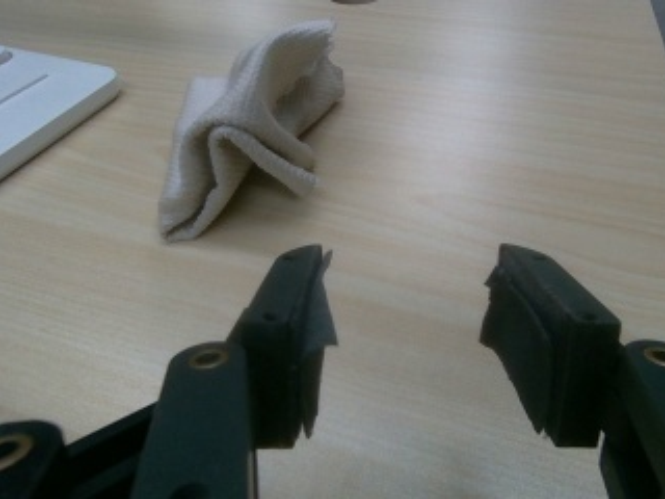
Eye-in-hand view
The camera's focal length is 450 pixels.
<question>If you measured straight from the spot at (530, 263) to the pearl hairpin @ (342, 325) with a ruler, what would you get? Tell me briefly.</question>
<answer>I can't find the pearl hairpin in this picture.</answer>
